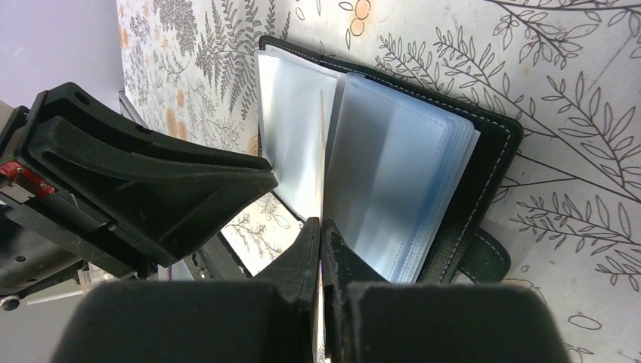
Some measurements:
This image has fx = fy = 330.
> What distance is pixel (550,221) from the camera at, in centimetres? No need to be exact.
11 centimetres, roughly.
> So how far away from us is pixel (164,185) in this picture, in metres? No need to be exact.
Depth: 0.18 metres.
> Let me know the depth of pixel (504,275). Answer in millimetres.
121 millimetres, roughly.
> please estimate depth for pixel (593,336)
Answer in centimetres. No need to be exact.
I'd say 10 centimetres.
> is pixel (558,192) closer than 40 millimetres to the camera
no
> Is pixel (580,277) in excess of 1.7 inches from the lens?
yes
